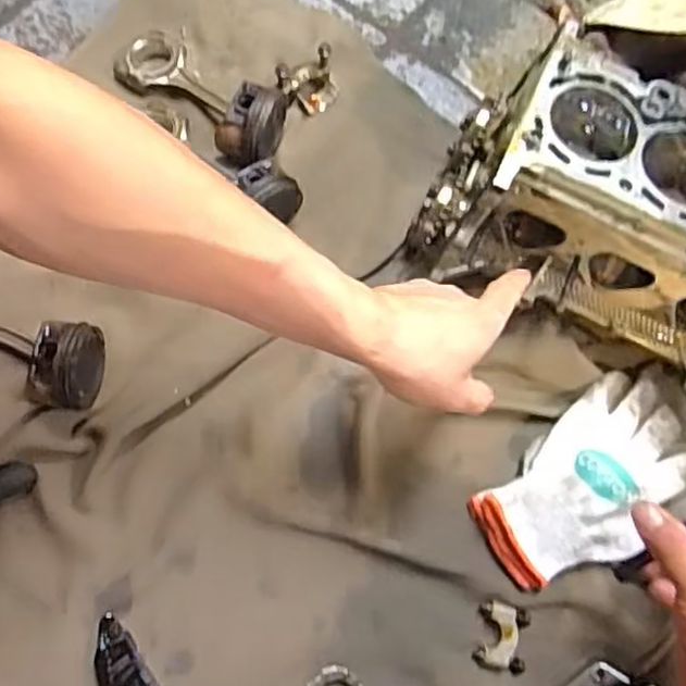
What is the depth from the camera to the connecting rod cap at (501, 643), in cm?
57.1
